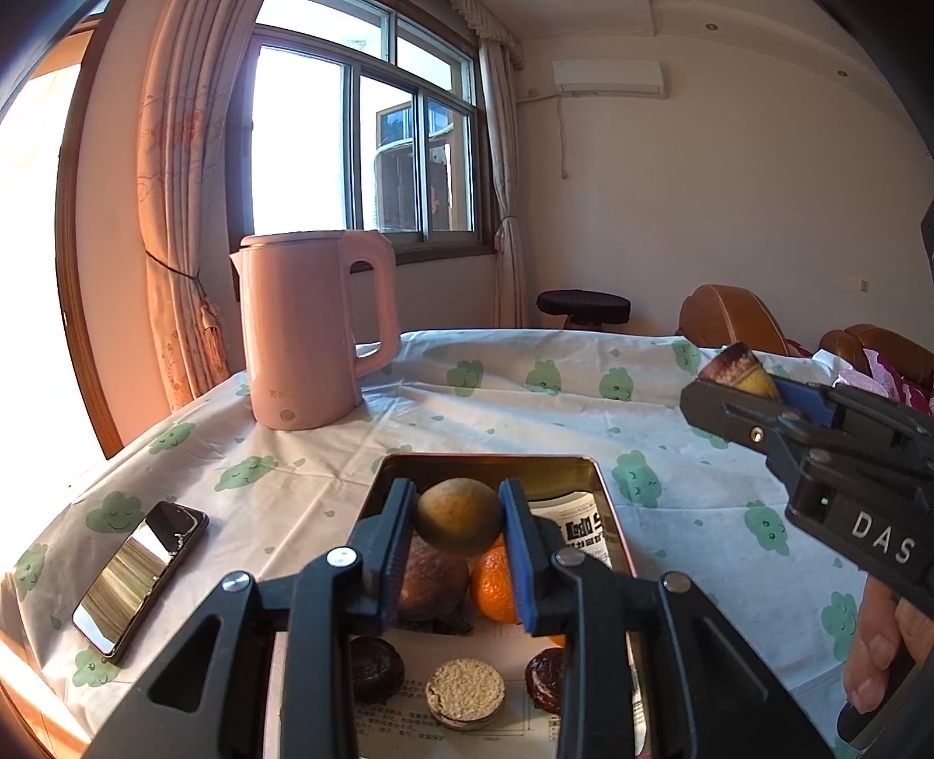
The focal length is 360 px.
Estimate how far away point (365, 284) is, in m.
1.355
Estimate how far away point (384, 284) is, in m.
0.371
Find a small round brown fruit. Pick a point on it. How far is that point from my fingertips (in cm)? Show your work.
Where the fingertips would meet: pixel (456, 492), depth: about 13.1 cm
Small round brown fruit: pixel (459, 515), depth: about 10.0 cm
Ahead = object depth - fingertip depth = 10.0 - 13.1 = -3.1 cm
Right of the fingertips: about 0.1 cm
Down from the fingertips: about -0.1 cm
Straight-line distance = sqrt(ahead^2 + right^2 + down^2) = sqrt((-3.1)^2 + 0.1^2 + (-0.1)^2) = 3.1 cm
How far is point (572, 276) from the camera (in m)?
2.368
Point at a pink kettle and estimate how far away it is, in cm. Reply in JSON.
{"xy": [303, 365], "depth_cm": 35.1}
